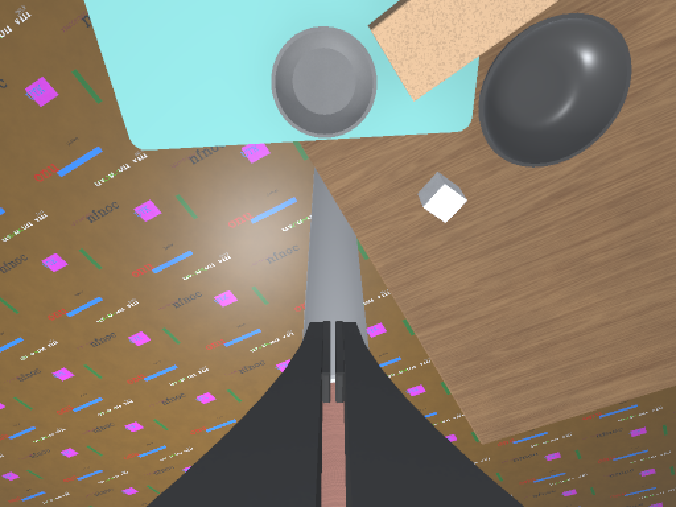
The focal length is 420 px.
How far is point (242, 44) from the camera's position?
30.8cm

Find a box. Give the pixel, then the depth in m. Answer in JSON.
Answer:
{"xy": [445, 34], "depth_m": 0.281}

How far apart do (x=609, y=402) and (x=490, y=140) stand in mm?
426

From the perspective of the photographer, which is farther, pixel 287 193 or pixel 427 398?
pixel 427 398

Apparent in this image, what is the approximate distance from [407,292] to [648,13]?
0.292m

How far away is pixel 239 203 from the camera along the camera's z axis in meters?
1.155

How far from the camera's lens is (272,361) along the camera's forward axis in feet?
4.904

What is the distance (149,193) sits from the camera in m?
1.132

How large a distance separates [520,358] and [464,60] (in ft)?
1.154

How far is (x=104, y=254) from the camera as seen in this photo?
1.235 metres

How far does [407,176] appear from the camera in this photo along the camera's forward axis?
0.367 metres

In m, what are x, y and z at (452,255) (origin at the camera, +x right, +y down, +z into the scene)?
(0.111, 0.002, 0.414)

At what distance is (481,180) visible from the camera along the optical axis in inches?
14.59

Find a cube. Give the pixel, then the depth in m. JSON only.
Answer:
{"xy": [441, 197], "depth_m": 0.350}

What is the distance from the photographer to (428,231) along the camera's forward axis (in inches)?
15.69

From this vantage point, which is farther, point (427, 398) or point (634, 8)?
point (427, 398)

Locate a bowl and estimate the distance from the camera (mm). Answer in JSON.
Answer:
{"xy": [324, 82], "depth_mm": 319}

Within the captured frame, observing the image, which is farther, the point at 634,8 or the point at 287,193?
the point at 287,193

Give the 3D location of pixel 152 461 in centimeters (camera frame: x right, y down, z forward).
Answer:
(-79.5, 89.1, 181.9)

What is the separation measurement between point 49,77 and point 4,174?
0.311 meters
